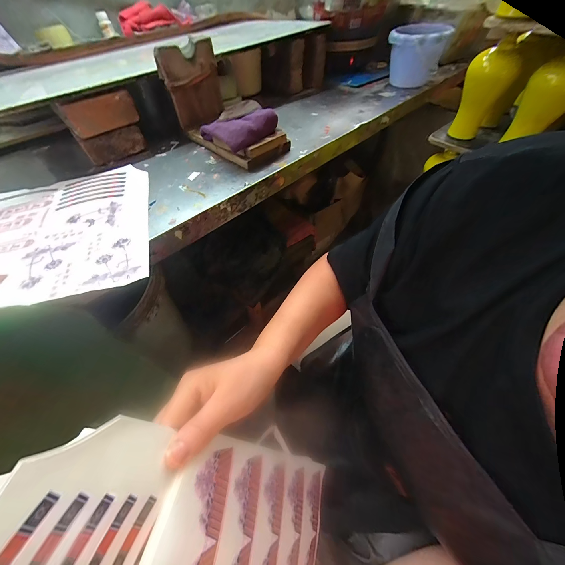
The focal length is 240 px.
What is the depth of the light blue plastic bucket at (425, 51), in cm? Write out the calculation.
Edge pixels: (388, 37), (451, 37)
Real size ≈ 19.3 cm
Apparent size = 451 - 388 = 63 px
Depth = focal length · real size / apparent size = 240 · 19.3 / 63 = 73.5 cm
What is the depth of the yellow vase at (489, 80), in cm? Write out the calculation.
Edge pixels: (518, 36), (448, 135)
Real size ≈ 30.2 cm
Apparent size = √((518 - 448)² + (135 - 36)²) = 121 px
Depth = focal length · real size / apparent size = 240 · 30.2 / 121 = 59.9 cm
